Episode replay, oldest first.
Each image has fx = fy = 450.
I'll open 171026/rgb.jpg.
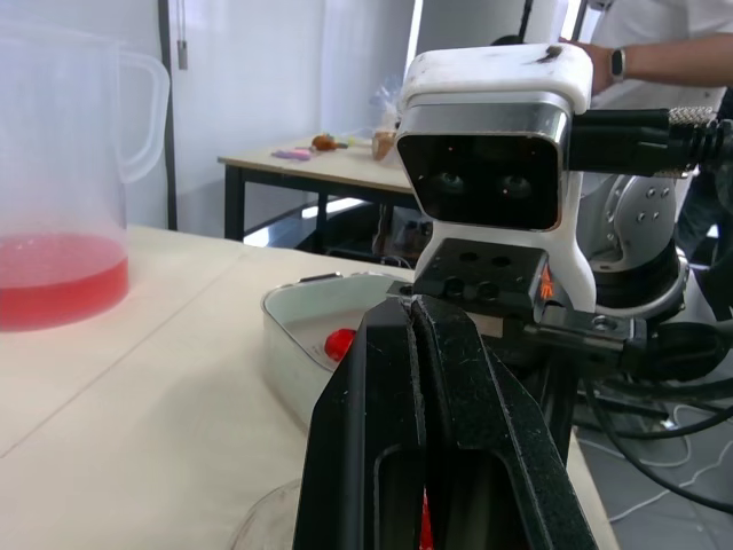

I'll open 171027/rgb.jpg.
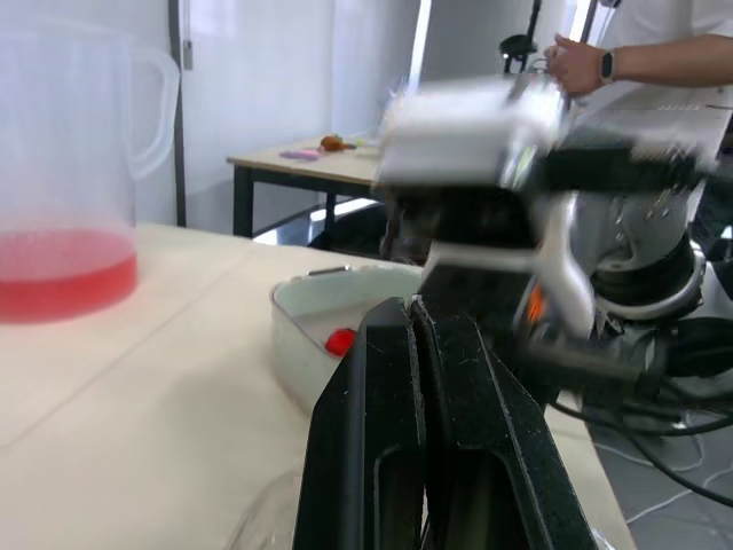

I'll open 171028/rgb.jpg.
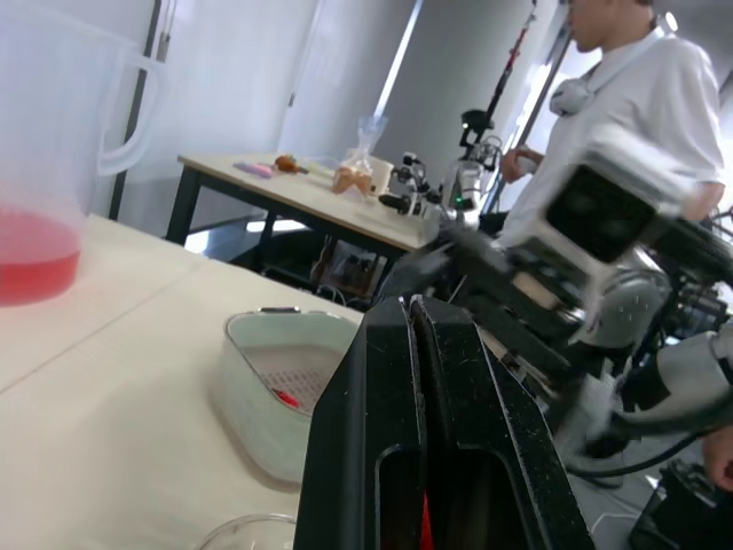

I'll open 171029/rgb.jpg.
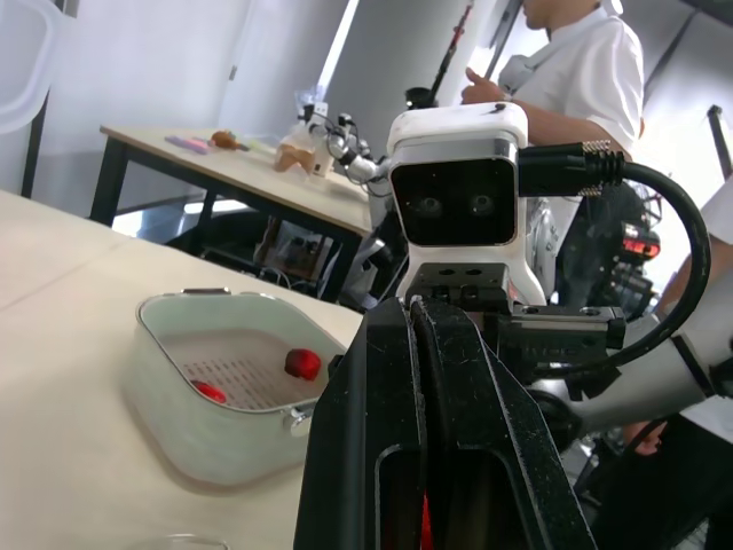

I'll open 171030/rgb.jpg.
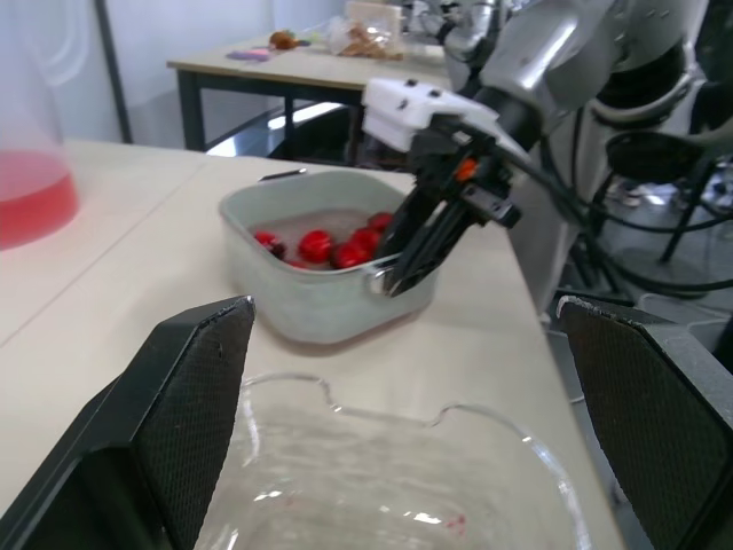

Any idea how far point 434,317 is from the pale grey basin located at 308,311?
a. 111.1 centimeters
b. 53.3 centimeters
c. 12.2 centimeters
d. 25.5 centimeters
c
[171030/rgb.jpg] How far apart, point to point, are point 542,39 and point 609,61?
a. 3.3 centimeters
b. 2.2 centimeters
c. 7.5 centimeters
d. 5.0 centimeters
d
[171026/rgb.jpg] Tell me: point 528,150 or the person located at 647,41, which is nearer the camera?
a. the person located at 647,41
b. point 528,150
b
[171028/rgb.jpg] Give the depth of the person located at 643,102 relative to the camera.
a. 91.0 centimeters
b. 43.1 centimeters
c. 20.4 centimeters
a
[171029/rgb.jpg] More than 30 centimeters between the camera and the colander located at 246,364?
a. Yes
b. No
a
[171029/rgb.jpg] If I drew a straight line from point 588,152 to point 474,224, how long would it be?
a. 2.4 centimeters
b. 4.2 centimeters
b
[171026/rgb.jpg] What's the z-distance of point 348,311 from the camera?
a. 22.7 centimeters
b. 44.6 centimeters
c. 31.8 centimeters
b
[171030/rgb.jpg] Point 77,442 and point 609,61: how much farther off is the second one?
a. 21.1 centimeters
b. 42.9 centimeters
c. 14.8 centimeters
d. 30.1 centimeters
a
